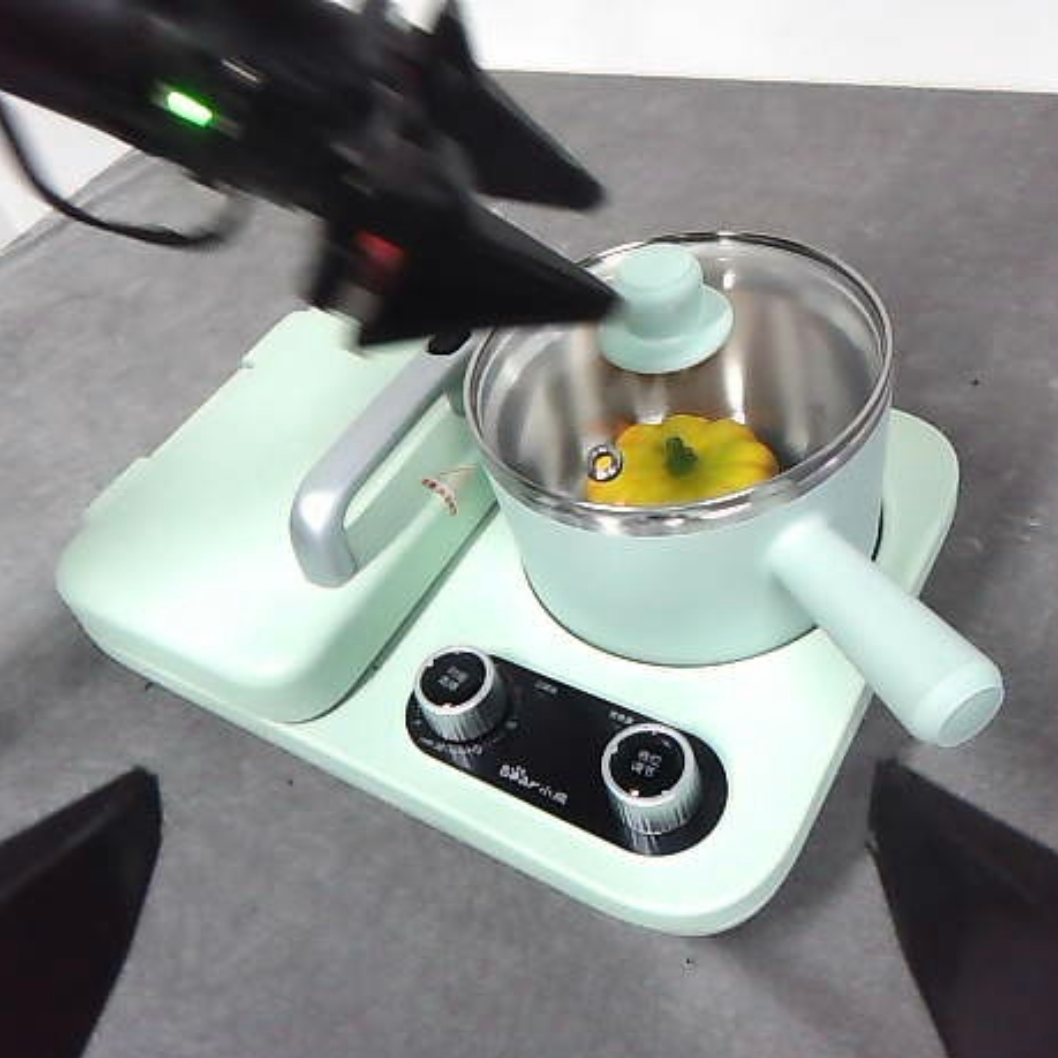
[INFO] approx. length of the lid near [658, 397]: 15.4cm
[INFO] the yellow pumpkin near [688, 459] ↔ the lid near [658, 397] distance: 3.7cm
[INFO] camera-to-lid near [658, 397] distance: 42.2cm
